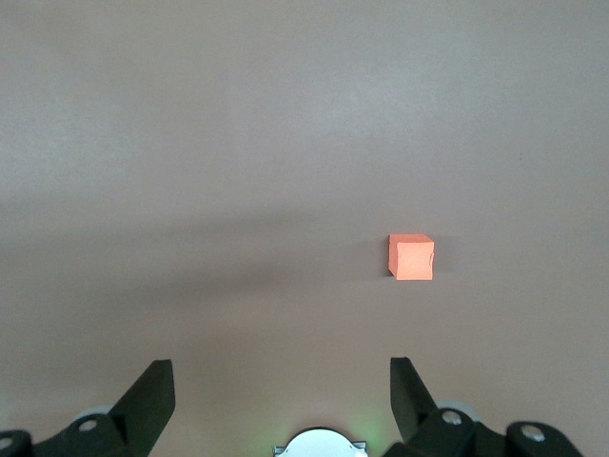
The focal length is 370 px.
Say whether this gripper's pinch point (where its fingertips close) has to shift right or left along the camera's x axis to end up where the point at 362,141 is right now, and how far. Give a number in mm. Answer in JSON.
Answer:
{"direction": "right", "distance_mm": 103}

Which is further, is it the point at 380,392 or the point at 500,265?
the point at 380,392

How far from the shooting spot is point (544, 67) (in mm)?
583

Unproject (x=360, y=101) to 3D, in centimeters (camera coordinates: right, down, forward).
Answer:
(8.7, -21.1, 60.3)

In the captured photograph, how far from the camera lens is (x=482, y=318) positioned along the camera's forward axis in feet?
2.212

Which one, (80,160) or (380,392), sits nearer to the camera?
(80,160)

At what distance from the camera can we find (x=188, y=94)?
610mm

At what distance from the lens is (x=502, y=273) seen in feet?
2.150

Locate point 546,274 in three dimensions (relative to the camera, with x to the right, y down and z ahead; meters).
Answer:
(0.429, 0.080, 0.653)

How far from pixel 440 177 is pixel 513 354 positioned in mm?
367

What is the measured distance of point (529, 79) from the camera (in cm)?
58.8

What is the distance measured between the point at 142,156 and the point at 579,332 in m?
0.849

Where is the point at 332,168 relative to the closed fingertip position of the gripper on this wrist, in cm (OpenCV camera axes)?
(5.4, -16.3, 46.3)

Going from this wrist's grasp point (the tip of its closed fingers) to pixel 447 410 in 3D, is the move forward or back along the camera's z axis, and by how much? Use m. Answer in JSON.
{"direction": "back", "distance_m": 0.056}

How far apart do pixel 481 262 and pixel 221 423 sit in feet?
1.944

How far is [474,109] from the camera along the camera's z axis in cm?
60.0

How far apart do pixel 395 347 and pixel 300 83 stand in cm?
50.1

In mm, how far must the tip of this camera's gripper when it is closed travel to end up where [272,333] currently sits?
549

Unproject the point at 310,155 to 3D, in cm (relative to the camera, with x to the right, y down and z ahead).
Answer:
(0.6, -12.6, 62.4)

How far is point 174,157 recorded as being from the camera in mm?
632

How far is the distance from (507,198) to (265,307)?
1.536ft

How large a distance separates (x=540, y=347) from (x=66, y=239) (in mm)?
902

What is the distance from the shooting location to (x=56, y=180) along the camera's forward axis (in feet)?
2.120

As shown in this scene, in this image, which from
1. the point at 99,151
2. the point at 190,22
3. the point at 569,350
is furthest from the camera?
the point at 569,350

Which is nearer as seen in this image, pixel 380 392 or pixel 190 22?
pixel 190 22

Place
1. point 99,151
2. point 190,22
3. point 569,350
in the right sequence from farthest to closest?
point 569,350, point 99,151, point 190,22

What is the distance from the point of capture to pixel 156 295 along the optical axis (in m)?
0.685
